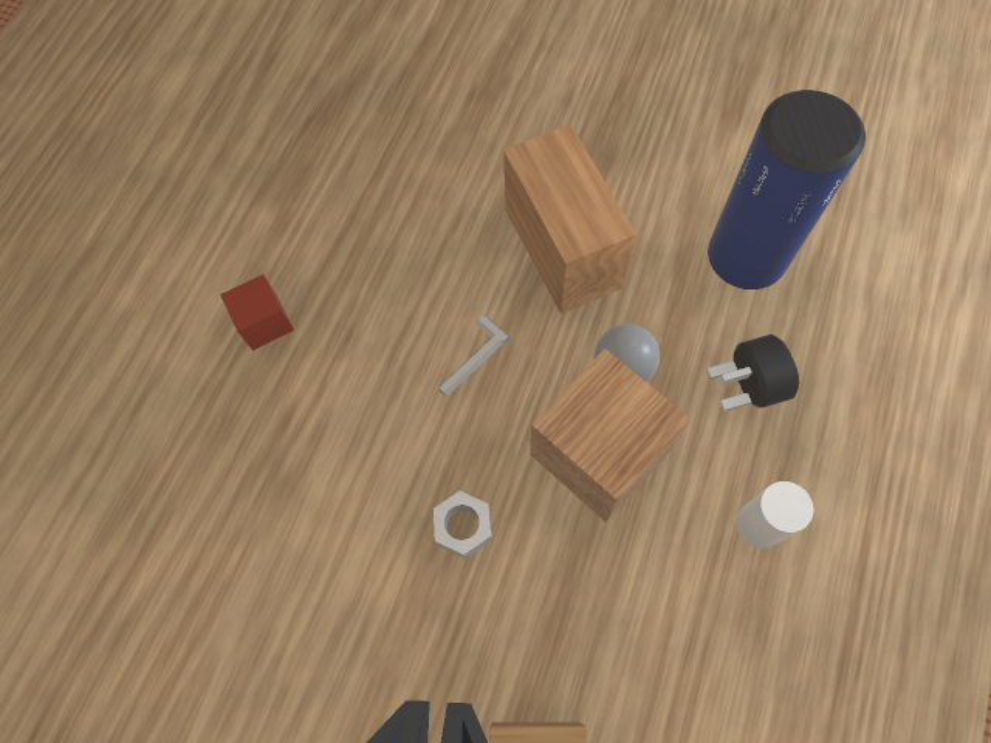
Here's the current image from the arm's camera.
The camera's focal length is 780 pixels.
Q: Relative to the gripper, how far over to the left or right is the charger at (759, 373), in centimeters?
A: About 16.0 cm to the right, I think.
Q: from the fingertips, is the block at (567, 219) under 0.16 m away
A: No.
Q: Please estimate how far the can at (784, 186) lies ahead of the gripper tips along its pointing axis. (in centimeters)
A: Around 27.7 cm to go.
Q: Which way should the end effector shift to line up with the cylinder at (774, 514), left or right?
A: right
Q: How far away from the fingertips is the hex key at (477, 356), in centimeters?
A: 35.6 cm in a straight line.
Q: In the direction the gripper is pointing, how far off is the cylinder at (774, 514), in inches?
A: Approximately 10.4 in.
